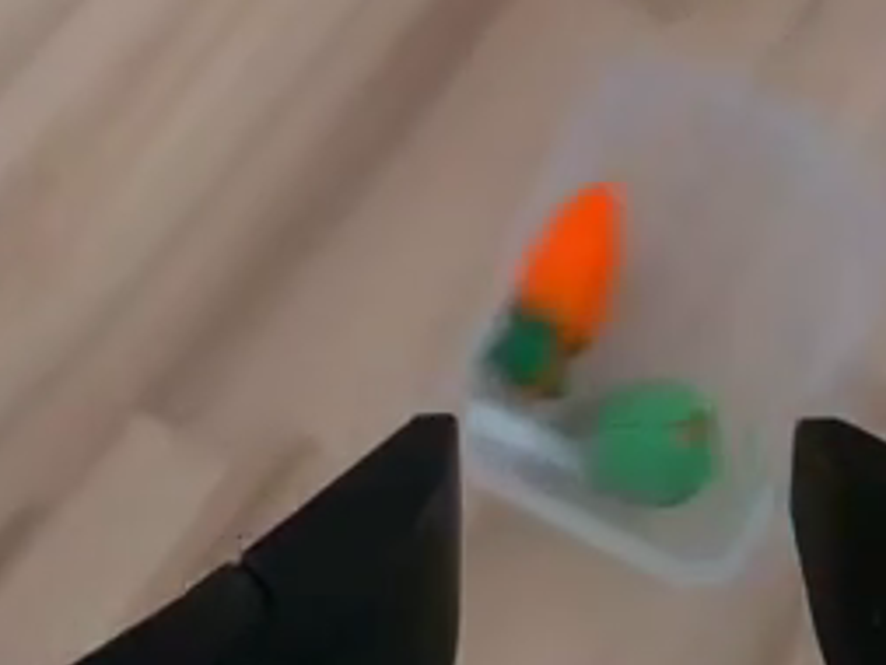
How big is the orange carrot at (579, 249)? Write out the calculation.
True span ≈ 6.0 cm
Opposite edges: (553, 327), (601, 184)
Apparent span = √((601 − 553)² + (327 − 184)²) = 151 px
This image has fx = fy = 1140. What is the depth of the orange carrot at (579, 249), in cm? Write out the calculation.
Distance from the camera = focal length × true span ÷ apparent span = 1140 × 6.0 ÷ 151 = 45.3 cm
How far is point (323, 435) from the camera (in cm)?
45.1
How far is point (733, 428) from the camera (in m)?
0.483
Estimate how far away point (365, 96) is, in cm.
48.4
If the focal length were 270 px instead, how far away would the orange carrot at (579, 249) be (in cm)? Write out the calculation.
Distance from the camera = focal length × true span ÷ apparent span = 270 × 6.0 ÷ 151 = 10.7 cm
